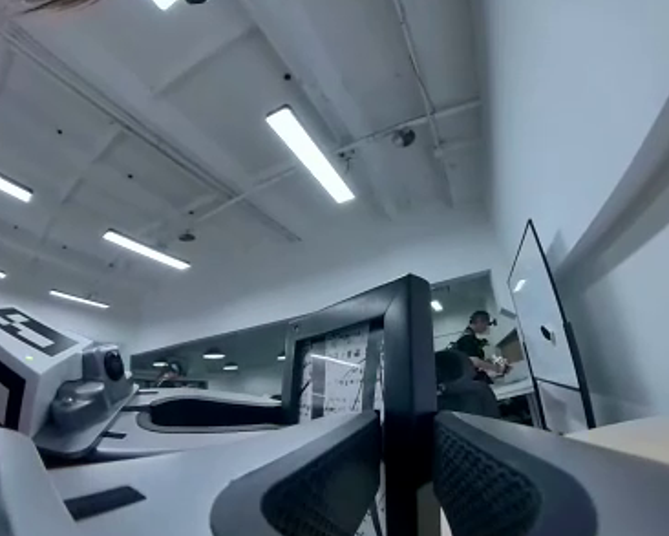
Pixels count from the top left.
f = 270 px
- Please tell me the depth of the spot at pixel (x=415, y=207) as seen from the camera. I need it in feet. A rough figure will do. Leave out the unit.
= 13
- Distance of the spot at pixel (x=479, y=222) from the lens, in feet? A rough figure will do. Leave out the unit.
= 11
- The spot at pixel (x=406, y=101) is it farther from camera than the spot at pixel (x=269, y=286)? Yes or no?
= No
- Work out how far the spot at pixel (x=198, y=178) is from the camera's viewpoint. I need it in feet. A rough figure will do. Leave out the unit.
= 10
